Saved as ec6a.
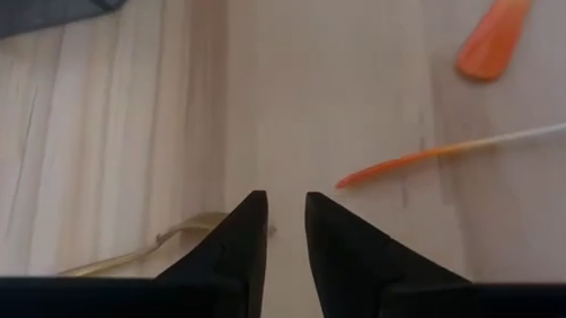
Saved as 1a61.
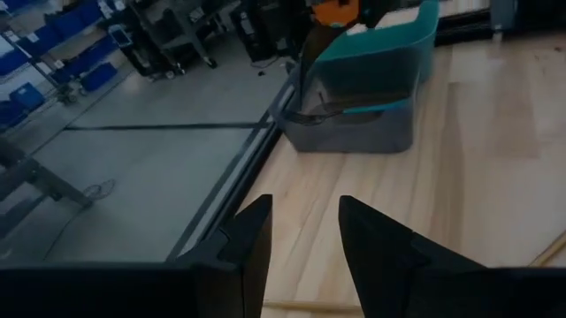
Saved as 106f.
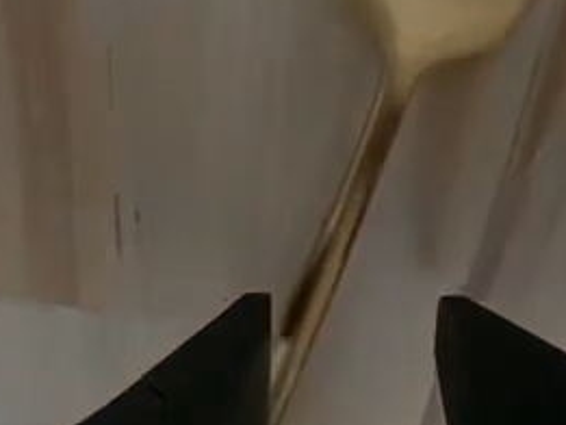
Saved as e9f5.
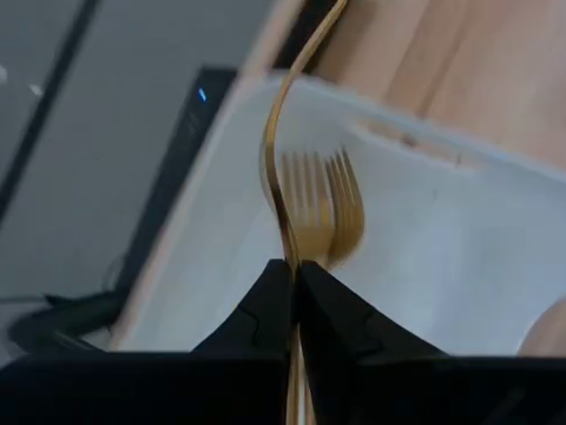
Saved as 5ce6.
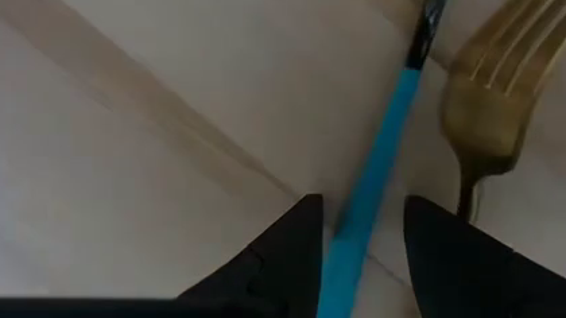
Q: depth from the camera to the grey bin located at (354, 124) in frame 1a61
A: about 14.2 inches
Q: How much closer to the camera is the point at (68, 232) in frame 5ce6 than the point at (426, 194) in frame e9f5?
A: 3.2 inches
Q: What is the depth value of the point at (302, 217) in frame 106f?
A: about 4.4 inches
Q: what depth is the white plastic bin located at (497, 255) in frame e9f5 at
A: about 7.9 inches
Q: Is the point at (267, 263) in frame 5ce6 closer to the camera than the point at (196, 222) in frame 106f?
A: yes
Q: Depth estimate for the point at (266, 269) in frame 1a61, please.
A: about 3.6 inches
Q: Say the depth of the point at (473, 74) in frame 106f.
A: about 3.9 inches
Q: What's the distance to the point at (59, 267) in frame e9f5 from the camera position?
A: about 45.3 inches
